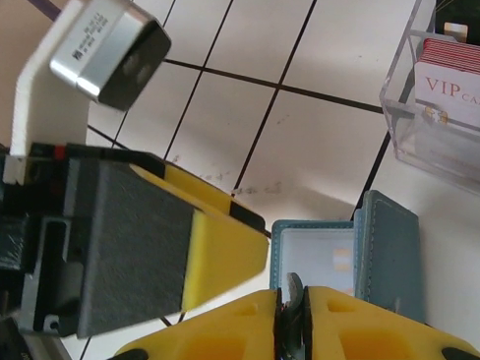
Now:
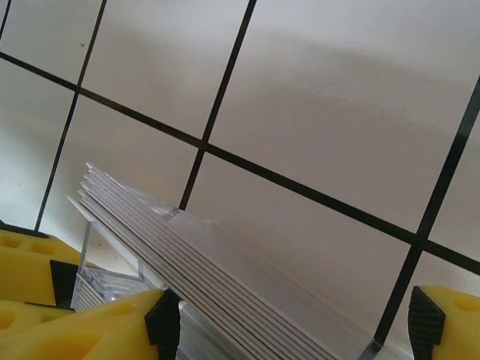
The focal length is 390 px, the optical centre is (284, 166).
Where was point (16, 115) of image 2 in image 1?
[265, 1]
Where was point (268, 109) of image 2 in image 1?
out of view
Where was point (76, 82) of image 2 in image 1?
out of view
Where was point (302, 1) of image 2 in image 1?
out of view
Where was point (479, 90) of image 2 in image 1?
out of view
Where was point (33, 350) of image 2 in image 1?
on the gripper
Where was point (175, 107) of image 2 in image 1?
out of view
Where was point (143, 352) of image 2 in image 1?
on the gripper
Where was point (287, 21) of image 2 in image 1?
out of view
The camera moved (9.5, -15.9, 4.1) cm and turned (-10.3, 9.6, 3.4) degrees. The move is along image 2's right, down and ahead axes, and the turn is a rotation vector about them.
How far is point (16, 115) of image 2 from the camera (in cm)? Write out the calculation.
Match in image 1: (265, 1)
Lens distortion: small
With the camera's turn undone = (265, 1) rotated by (10.3, -9.6, -3.4) degrees = (179, -92)
Parallax in y = -92 - 115 = -207 px
Pixels from centre = -92 - 166 = -258 px
Depth = (focal length * move down - pixels from centre * move ahead) / parallax = (390 * (-15.9) - (-258) * 4.1) / (-207) = (-6201 - (-1057.8)) / (-207) = -5143.2 / (-207) = 24.8 cm
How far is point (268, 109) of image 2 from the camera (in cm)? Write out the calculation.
Match in image 1: out of view, so can't triangulate
Depth by eye ≈ 16.1 cm
